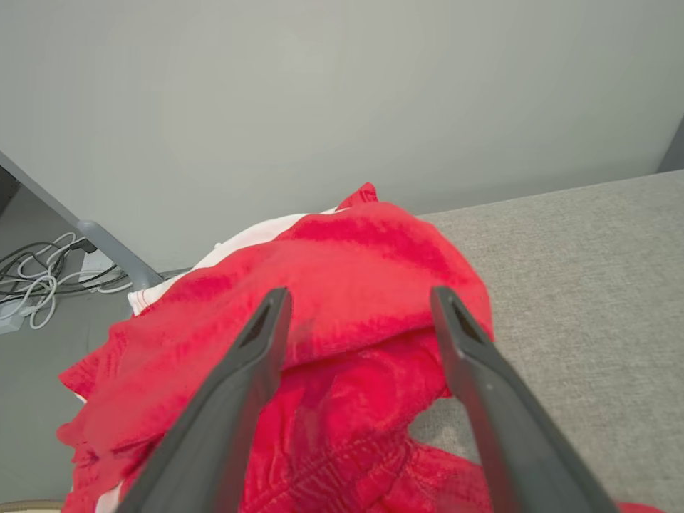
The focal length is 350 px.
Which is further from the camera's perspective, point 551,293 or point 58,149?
point 58,149

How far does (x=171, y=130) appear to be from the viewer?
0.468 metres

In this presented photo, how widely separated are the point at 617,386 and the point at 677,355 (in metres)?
0.036

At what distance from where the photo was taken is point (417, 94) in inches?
15.91

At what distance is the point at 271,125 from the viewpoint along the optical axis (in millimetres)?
452

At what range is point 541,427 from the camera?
0.060 meters

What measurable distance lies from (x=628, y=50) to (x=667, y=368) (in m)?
0.366

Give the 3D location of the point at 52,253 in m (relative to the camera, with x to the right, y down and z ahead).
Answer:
(-0.793, -0.009, 0.993)

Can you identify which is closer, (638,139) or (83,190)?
(638,139)

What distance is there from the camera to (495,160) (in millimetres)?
468

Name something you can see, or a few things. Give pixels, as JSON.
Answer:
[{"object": "garment", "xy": [340, 299]}]

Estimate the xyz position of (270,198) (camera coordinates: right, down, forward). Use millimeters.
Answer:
(-111, -90, 548)

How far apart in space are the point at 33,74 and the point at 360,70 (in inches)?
15.32

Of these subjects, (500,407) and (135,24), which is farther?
(135,24)

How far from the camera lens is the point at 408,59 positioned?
1.224 feet

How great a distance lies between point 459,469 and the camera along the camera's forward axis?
0.155m

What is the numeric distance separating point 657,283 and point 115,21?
523mm

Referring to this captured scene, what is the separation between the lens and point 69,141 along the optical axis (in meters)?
0.492
